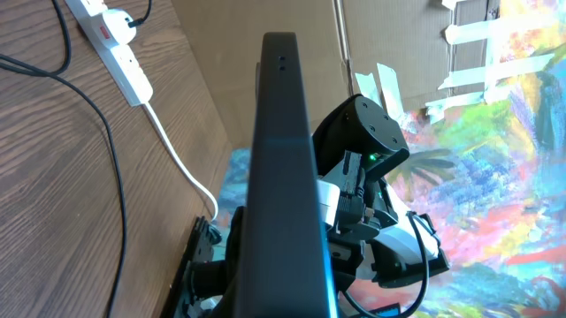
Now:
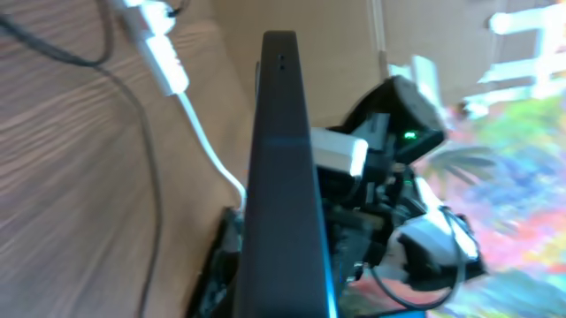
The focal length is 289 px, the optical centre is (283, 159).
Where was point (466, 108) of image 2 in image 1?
[428, 113]
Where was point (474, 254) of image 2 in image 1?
[436, 252]
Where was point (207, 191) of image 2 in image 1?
[177, 201]
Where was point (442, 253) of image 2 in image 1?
[408, 253]
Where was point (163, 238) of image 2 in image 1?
[130, 251]
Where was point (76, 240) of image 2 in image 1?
[33, 259]
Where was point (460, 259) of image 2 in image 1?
[424, 257]
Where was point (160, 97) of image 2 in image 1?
[125, 107]
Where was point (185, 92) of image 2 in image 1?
[149, 102]
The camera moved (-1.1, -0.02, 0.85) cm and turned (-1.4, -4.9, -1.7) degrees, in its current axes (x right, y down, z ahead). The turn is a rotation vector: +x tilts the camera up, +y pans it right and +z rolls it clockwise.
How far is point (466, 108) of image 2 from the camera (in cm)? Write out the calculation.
In image 1: (428, 113)
Lens distortion: small
With the camera's turn undone = (428, 113) rotated by (1.4, 4.9, 1.7) degrees = (463, 108)
Disparity in x = 463 - 466 = -3 px, too small to triangulate
Depth ≈ 89.9 cm
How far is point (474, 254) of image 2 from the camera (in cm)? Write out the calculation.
In image 1: (436, 252)
Lens distortion: small
With the camera's turn undone = (436, 252) rotated by (1.4, 4.9, 1.7) degrees = (465, 254)
Disparity in x = 465 - 474 = -9 px, too small to triangulate
Depth ≈ 41.9 cm
